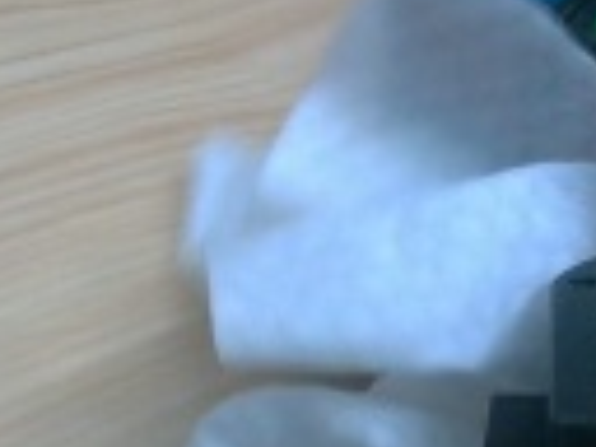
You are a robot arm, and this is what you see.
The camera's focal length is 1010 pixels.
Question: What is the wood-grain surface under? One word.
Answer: Cloth

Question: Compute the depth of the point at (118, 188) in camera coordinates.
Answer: 15.4 cm

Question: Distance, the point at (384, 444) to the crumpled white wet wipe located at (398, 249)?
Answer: 1.9 cm

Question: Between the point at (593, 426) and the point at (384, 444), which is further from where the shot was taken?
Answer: the point at (384, 444)

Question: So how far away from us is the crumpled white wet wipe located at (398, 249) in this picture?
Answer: 9.8 cm

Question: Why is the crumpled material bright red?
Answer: It isn't red; it looks white with a bluish tint.

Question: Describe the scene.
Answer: A blurry close-up shows a folded, crumpled piece of soft white material lying on a surface with a light wood grain. Dark parts, probably of the gripper, show at the lower right edge. There is also a small dark patch in the top right corner.

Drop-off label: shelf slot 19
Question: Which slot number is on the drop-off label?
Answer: Slot 19

